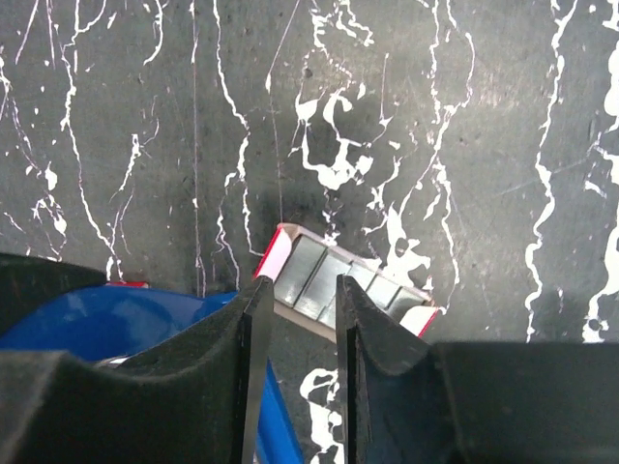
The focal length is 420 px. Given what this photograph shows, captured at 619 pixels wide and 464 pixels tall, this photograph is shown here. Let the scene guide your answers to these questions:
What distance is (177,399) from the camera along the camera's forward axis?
0.06 metres

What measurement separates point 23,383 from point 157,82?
0.17 m

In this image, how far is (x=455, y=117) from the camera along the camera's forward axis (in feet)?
0.57

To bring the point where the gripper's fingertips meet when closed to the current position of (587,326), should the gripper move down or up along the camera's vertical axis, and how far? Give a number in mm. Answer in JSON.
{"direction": "down", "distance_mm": 26}

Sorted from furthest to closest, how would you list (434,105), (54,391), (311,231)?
1. (311,231)
2. (434,105)
3. (54,391)

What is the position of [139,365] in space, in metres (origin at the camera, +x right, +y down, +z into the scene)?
(-0.029, 0.023, 0.073)

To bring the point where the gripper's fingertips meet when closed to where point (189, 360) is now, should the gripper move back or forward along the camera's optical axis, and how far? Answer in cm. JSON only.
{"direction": "back", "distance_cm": 7.3}

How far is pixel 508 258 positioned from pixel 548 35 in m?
0.09

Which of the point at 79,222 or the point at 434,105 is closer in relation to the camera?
the point at 434,105

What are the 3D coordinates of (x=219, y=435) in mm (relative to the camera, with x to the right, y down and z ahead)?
(-18, 41, 84)

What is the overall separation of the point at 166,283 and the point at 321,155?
0.10 metres

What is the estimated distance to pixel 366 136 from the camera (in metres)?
0.18

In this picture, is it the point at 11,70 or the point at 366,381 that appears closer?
the point at 366,381

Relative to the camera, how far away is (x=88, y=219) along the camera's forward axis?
203 millimetres

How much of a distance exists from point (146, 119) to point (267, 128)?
0.178ft

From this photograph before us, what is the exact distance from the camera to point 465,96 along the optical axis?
172 millimetres

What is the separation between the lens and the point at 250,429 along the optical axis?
0.394 feet

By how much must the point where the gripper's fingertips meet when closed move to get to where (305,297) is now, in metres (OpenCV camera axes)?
(0.001, 0.011, 0.047)

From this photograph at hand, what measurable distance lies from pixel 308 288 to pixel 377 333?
106mm

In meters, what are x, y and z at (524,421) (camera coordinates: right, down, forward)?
(0.016, 0.014, 0.030)

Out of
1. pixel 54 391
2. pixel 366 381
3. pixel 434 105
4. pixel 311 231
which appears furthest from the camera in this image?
pixel 311 231

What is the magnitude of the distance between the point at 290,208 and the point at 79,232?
10.4 centimetres

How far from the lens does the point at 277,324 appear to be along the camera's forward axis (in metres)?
0.21

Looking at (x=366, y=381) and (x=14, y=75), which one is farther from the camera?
(x=14, y=75)

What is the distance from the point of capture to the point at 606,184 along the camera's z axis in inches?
6.89

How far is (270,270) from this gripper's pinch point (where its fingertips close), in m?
0.04

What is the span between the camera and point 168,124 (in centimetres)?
18.7
